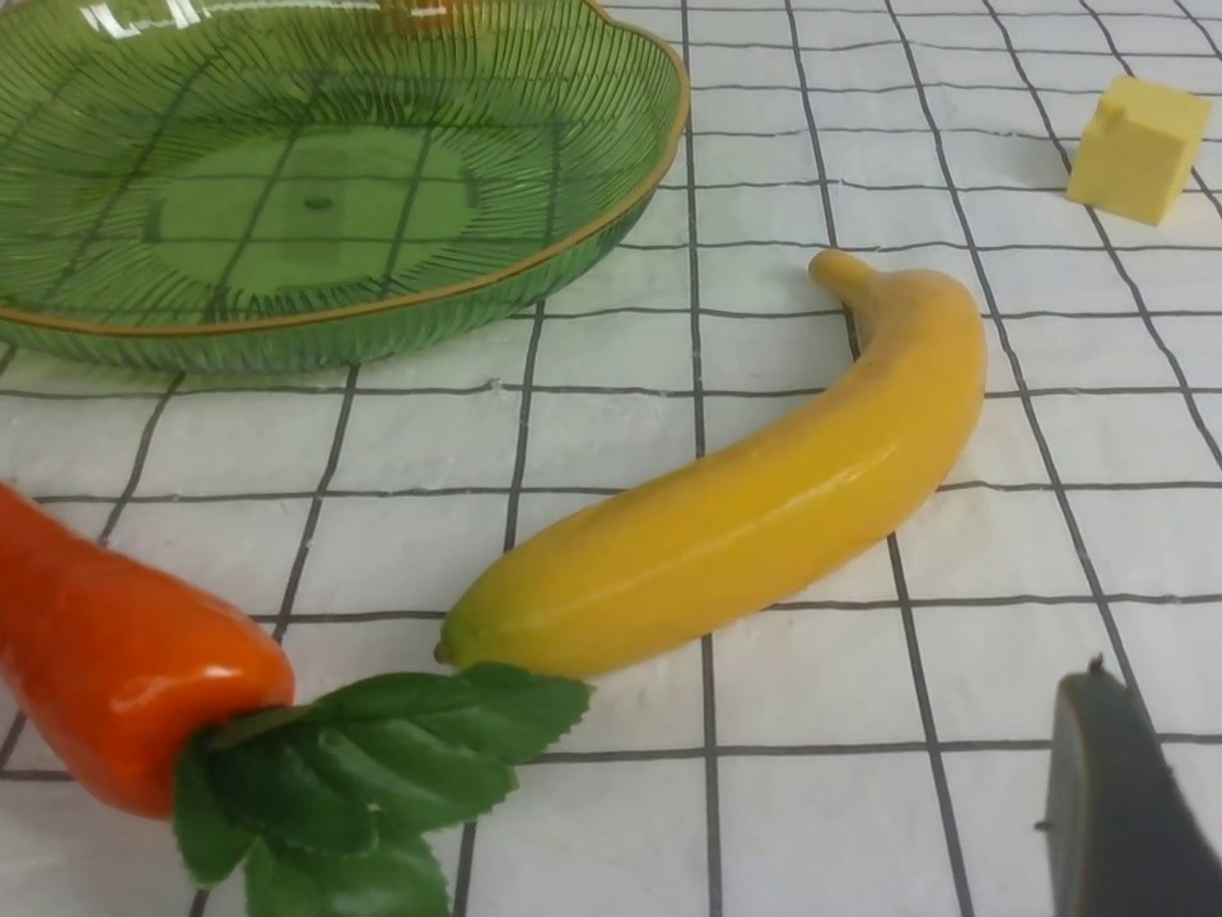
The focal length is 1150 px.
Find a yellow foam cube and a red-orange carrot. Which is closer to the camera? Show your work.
Yellow foam cube: at (1143, 131), depth ≈ 39.5 cm
Red-orange carrot: at (136, 664), depth ≈ 21.0 cm
Compare the depths: 21.0 < 39.5
Closer: red-orange carrot
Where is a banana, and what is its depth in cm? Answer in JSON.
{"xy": [696, 549], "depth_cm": 24.7}
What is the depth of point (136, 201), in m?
0.395
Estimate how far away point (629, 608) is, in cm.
24.0
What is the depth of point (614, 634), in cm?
24.1
